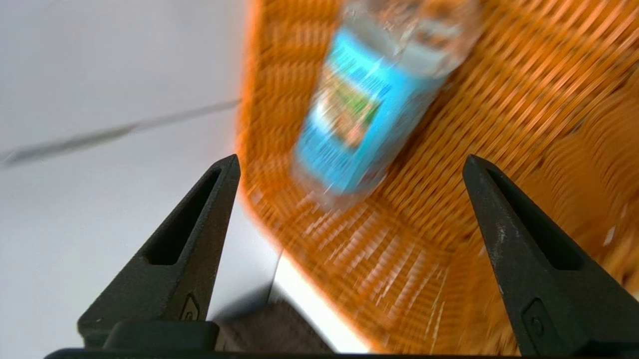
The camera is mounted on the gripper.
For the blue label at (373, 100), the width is 0.057 m.
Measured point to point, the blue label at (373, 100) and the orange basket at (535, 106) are 0.084 m apart.
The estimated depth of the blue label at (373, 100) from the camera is 0.163 m.
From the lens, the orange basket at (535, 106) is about 0.165 m away.
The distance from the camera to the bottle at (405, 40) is 0.146 m.
